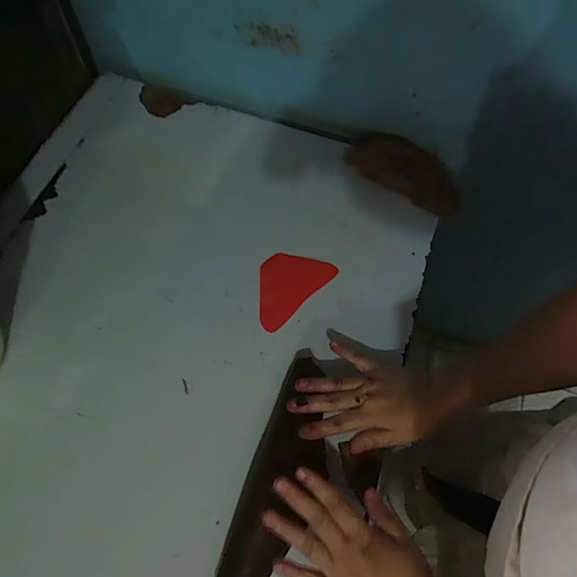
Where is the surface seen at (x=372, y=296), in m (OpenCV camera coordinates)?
(0.126, 0.012, 0.639)

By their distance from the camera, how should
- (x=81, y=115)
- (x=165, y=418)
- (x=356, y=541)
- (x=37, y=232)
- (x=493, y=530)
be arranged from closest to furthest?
(x=493, y=530)
(x=356, y=541)
(x=165, y=418)
(x=37, y=232)
(x=81, y=115)

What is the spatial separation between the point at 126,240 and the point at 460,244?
645 mm

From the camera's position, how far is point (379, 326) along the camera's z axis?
2.021 ft

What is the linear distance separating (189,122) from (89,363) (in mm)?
431

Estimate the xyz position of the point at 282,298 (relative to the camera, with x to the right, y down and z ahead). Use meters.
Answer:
(-0.008, 0.014, 0.627)

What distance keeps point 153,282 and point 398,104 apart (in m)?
0.492

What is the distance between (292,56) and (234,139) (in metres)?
0.157

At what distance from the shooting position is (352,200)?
27.50 inches

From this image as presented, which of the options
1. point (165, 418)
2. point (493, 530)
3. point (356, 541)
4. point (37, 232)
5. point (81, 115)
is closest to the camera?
point (493, 530)

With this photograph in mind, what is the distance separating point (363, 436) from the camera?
49.2cm

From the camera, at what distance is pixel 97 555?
48.6 centimetres

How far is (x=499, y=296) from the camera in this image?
0.922m

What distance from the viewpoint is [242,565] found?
0.442m

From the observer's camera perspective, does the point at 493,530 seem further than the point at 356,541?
No

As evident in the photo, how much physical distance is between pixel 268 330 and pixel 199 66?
47.5 centimetres

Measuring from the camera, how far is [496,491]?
407mm

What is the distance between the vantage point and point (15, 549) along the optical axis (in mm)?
484

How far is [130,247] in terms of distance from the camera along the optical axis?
2.194 feet

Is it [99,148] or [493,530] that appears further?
[99,148]

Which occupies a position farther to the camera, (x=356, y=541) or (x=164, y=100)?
(x=164, y=100)

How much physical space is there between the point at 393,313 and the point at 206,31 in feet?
1.710

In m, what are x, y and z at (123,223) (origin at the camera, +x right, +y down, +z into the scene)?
(-0.264, -0.104, 0.684)
